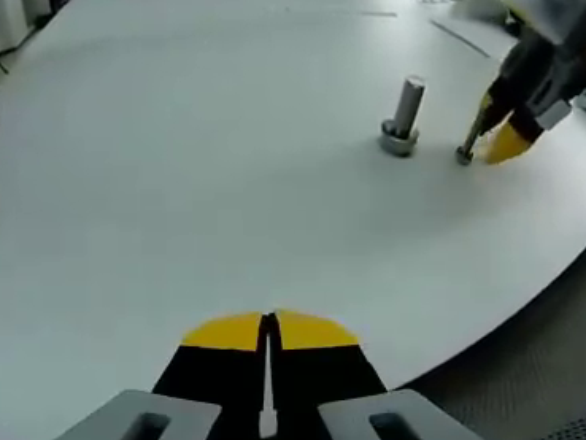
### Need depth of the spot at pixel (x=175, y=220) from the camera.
Around 22.1 centimeters

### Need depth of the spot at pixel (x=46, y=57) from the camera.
Around 37.4 centimeters

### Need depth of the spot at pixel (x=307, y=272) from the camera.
Around 20.7 centimeters

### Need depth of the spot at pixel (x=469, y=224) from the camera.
Around 24.2 centimeters

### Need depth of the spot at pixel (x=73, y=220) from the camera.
Around 20.9 centimeters

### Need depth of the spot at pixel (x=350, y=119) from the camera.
Around 31.6 centimeters

